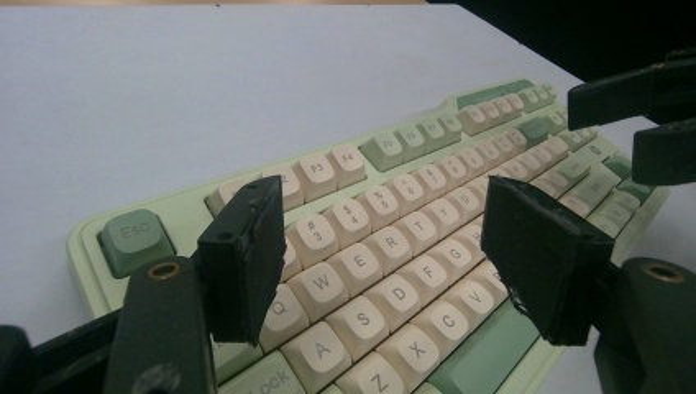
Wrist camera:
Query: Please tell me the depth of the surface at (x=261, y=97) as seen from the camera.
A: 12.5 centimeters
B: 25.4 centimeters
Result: B
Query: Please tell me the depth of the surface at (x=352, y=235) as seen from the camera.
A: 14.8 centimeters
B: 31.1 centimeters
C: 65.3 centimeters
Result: A
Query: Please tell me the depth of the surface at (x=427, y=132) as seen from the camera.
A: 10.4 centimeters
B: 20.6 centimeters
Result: B
